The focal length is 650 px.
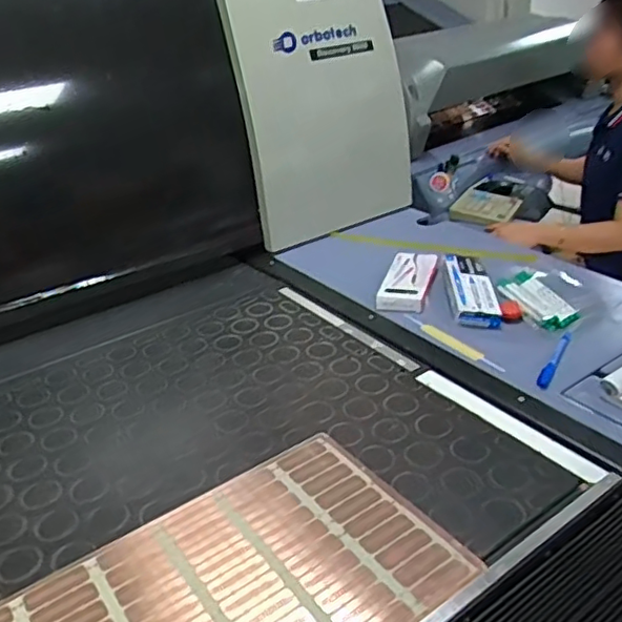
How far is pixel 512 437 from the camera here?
74.3 centimetres

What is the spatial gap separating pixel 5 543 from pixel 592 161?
171.6 cm

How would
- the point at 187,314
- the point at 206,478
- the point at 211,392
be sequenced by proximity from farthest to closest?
the point at 187,314
the point at 211,392
the point at 206,478

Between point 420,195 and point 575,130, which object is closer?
point 420,195

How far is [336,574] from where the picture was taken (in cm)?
59.4

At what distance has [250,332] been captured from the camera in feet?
3.247

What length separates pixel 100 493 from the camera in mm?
706

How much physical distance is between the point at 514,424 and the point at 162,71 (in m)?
0.985

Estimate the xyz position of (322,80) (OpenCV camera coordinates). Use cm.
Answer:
(2.2, -46.8, 131.7)

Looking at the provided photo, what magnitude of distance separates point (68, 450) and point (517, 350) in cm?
59.5

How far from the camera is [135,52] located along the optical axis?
1.382 meters

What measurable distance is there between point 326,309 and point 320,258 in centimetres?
18.3

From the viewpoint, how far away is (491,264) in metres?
1.146

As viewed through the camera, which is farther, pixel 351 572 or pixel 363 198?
pixel 363 198

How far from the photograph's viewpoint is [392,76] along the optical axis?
1275 mm

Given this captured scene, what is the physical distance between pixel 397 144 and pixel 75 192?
0.897 m

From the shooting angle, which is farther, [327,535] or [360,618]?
[327,535]

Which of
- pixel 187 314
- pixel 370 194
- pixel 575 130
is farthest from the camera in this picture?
pixel 575 130

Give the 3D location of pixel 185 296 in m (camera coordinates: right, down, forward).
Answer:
(-0.224, -0.025, 1.157)

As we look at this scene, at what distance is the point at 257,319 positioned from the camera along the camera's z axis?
1023 mm

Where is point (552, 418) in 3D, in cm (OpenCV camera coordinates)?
(28.6, 12.8, 76.9)

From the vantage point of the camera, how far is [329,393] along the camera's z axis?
0.846 metres

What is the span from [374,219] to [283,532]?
922 mm
